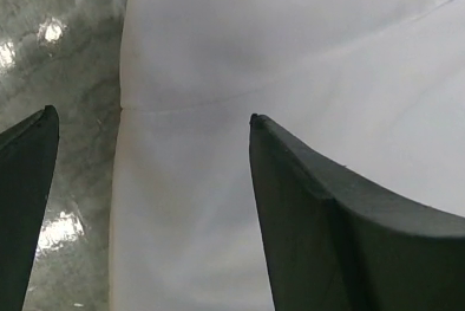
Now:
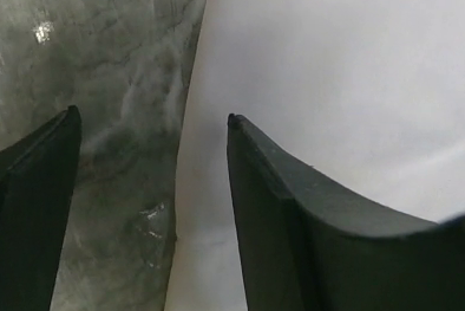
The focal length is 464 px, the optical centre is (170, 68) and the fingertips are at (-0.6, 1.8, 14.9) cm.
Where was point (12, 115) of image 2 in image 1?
out of view
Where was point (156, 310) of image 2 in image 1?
[110, 170]
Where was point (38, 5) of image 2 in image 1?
out of view
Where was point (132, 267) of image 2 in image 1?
[90, 132]
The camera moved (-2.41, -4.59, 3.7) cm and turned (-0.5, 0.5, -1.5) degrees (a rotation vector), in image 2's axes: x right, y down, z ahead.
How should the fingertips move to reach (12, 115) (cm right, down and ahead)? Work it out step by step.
In image 1: out of view, so can't triangulate
Depth by eye ≈ 15.0 cm
Right of the camera = (x - centre x) * depth / focal length = (12 - 170) * 15.0 / 464 = -5.1 cm
Down from the camera = (y - centre y) * depth / focal length = (115 - 68) * 15.0 / 464 = 1.5 cm
Offset = (right, down, depth) - fingertips = (-5.1, 1.5, 15.0) - (-0.6, 1.8, 14.9) = (-4.5, -0.3, 0.1) cm
Would the fingertips close on that exact spot? maybe
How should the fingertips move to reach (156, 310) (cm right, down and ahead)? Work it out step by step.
In image 1: (110, 170)
Lens distortion: small
With the camera's turn undone = (110, 170) rotated by (0.5, -0.5, 1.5) degrees = (103, 164)
Shift in y = 164 - 310 = -146 px
Pixels from centre = 164 - 68 = 96 px
Depth = (focal length * move down - pixels from centre * move ahead) / shift = (464 * (-4.59) - 96 * 3.7) / (-146) = (-2129.76 - 355.2) / (-146) = -2484.96 / (-146) = 17.0 cm
Right of the camera = (x - centre x) * depth / focal length = (156 - 170) * 17.0 / 464 = -0.5 cm
Down from the camera = (y - centre y) * depth / focal length = (310 - 68) * 17.0 / 464 = 8.9 cm
Offset = (right, down, depth) - fingertips = (-0.5, 8.9, 17.0) - (-0.6, 1.8, 14.9) = (0.1, 7.1, 2.1) cm
Would the fingertips close on that exact spot? no
